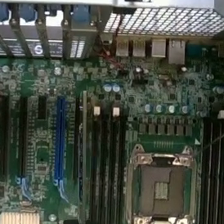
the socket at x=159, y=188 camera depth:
36.9 cm
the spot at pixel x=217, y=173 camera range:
37.8 cm
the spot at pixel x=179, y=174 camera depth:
37.3 cm
